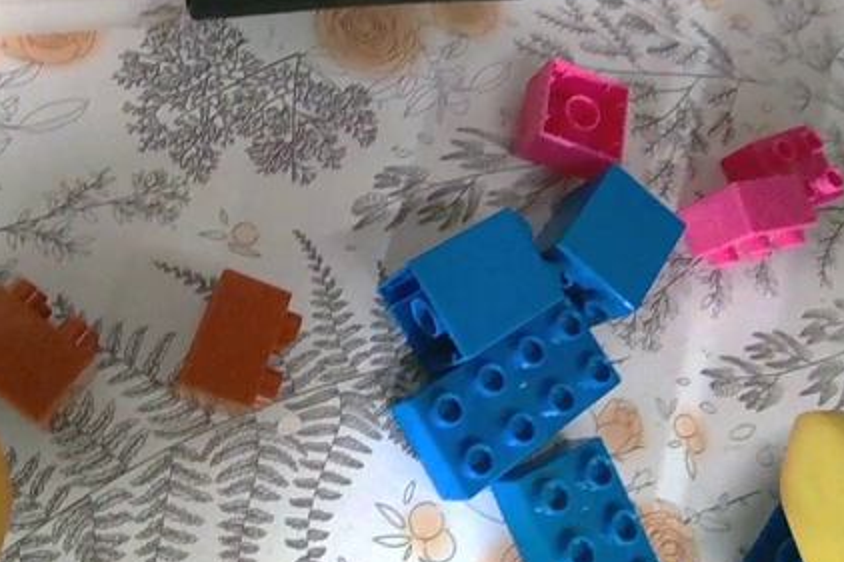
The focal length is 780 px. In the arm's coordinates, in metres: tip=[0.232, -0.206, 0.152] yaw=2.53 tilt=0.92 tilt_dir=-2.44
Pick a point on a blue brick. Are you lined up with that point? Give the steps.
Blue brick: at (583, 545)
Going straight down, the gripper lands at: (233, 500)
Error right in the image ≈ 0.095 m
Error up in the image ≈ -0.012 m
Image right, in the arm's axes = (cos(yaw), sin(yaw)) = (cos(2.53), sin(2.53)) = (-0.819, 0.574)
Image up, in the arm's axes = (-sin(yaw), cos(yaw)) = (-0.574, -0.819)
Move = error right · image right + error up · image up = 0.095 · (-0.819, 0.574) + (-0.012) · (-0.574, -0.819) = (-0.071, 0.064) m
Goal = tip + move = (0.232, -0.206) + (-0.071, 0.064) = (0.161, -0.142) m
Distance to move = √((-0.071)² + 0.064²) = 0.096 m
Lined up (within 0.02 m)? 0.096 ≥ 0.02, so no
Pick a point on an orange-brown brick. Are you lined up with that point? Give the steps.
Orange-brown brick: at (1, 339)
Going straight down, the gripper lands at: (233, 500)
Error right in the image ≈ -0.061 m
Error up in the image ≈ 0.034 m
Image right, in the arm's axes = (cos(yaw), sin(yaw)) = (cos(2.53), sin(2.53)) = (-0.819, 0.574)
Image up, in the arm's axes = (-sin(yaw), cos(yaw)) = (-0.574, -0.819)
Move = error right · image right + error up · image up = -0.061 · (-0.819, 0.574) + 0.034 · (-0.574, -0.819) = (0.030, -0.063) m
Goal = tip + move = (0.232, -0.206) + (0.030, -0.063) = (0.262, -0.269) m
Distance to move = √(0.030² + (-0.063)²) = 0.070 m
Lined up (within 0.02 m)? 0.070 ≥ 0.02, so no
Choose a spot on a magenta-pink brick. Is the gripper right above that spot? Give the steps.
Magenta-pink brick: at (575, 113)
Going straight down, the gripper lands at: (233, 500)
Error right in the image ≈ 0.107 m
Error up in the image ≈ 0.125 m
Image right, in the arm's axes = (cos(yaw), sin(yaw)) = (cos(2.53), sin(2.53)) = (-0.819, 0.574)
Image up, in the arm's axes = (-sin(yaw), cos(yaw)) = (-0.574, -0.819)
Move = error right · image right + error up · image up = 0.107 · (-0.819, 0.574) + 0.125 · (-0.574, -0.819) = (-0.159, -0.041) m
Goal = tip + move = (0.232, -0.206) + (-0.159, -0.041) = (0.073, -0.247) m
Distance to move = √((-0.159)² + (-0.041)²) = 0.164 m
Lined up (within 0.02 m)? 0.164 ≥ 0.02, so no
